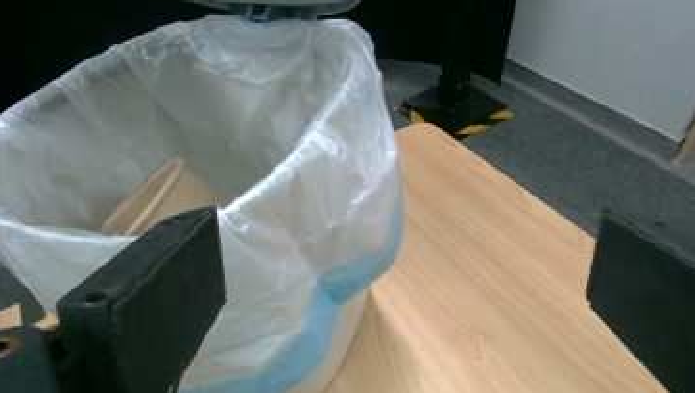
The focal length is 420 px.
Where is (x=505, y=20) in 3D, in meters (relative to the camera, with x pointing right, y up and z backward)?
(0.522, 0.582, -1.343)

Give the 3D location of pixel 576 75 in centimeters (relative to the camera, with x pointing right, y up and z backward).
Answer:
(84.3, 44.5, -148.2)

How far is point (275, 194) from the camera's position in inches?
7.10

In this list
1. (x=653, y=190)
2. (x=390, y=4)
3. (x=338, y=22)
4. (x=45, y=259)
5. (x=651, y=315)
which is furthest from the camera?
(x=390, y=4)

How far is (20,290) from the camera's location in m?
1.27

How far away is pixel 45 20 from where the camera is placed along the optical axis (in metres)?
1.00

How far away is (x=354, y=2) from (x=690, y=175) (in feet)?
4.80

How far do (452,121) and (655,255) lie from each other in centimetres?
158.7

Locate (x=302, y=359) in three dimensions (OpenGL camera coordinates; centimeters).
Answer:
(-2.3, -8.6, -22.1)

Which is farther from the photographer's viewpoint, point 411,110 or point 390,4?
point 411,110

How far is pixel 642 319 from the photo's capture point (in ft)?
0.25

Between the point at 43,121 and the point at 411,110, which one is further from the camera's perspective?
the point at 411,110

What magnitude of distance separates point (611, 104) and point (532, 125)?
0.27m

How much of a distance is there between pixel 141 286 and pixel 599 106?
1.70 metres

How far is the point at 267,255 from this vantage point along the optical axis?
0.18 metres

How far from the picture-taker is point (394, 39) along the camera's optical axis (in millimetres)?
1659

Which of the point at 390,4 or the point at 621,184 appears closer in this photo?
the point at 621,184

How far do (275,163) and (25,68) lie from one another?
1.02 meters

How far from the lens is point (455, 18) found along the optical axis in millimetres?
1393

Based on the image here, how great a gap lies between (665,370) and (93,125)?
12.59 inches

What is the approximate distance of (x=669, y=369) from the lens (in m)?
0.07

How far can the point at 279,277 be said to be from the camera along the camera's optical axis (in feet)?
0.63

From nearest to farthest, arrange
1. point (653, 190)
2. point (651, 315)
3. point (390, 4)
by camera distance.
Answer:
point (651, 315)
point (653, 190)
point (390, 4)
